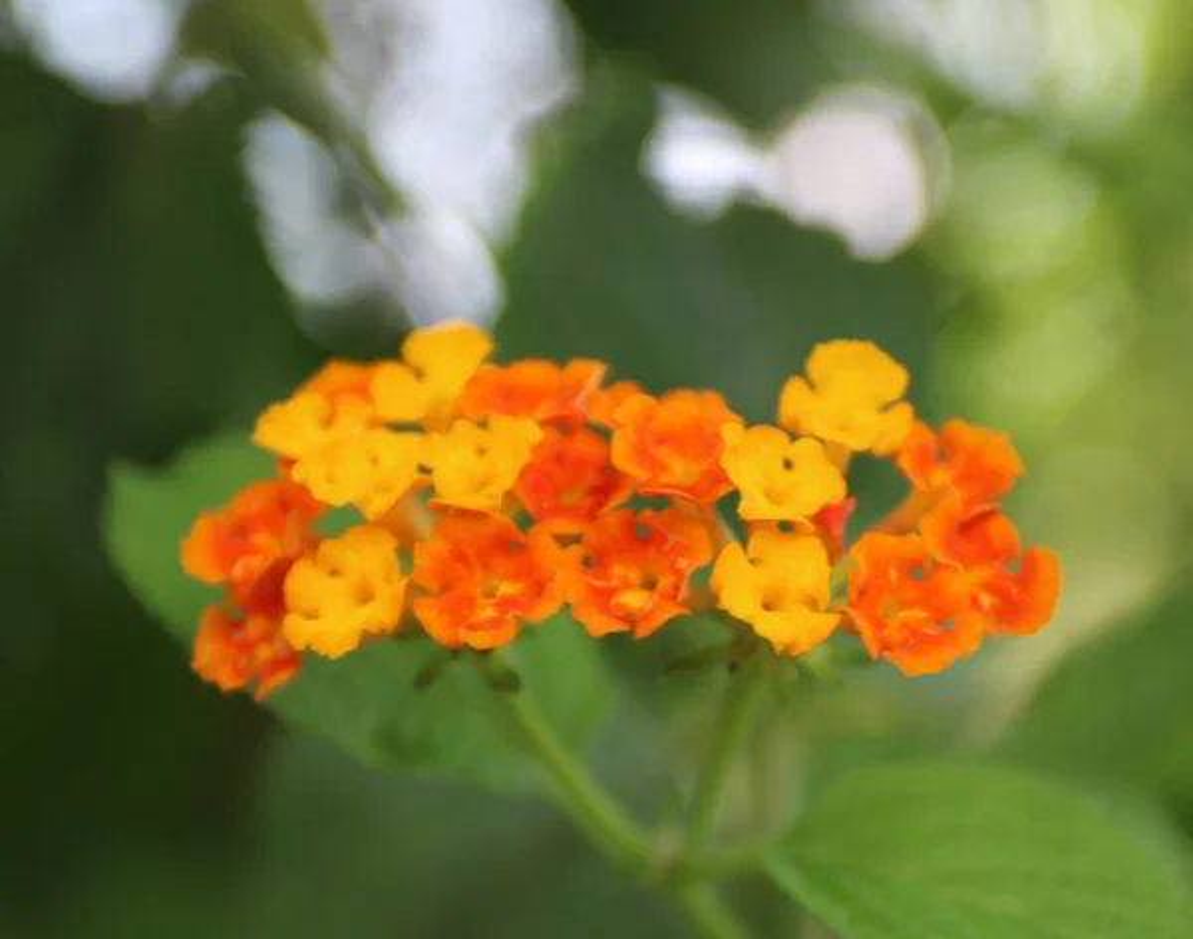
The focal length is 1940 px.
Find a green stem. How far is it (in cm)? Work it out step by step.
Location: (722, 754)
Edge pixels: (690, 854), (754, 665)
Apparent span = sqrt((754 - 690)^2 + (854 - 665)^2) = 200 px
True span ≈ 1.2 cm
Depth = focal length * true span / apparent span = 1940 * 1.2 / 200 = 11.6 cm
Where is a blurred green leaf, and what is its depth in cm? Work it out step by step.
Location: (372, 671)
Edge pixels: (110, 504), (583, 743)
Apparent span = sqrt((583 - 110)^2 + (743 - 504)^2) = 530 px
True span ≈ 3.5 cm
Depth = focal length * true span / apparent span = 1940 * 3.5 / 530 = 12.8 cm
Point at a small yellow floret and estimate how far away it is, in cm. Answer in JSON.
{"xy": [344, 591], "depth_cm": 10.2}
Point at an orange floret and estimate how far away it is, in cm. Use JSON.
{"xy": [484, 579], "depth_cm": 10.1}
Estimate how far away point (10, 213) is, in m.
0.168
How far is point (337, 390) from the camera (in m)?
0.111
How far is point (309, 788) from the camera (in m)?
0.162
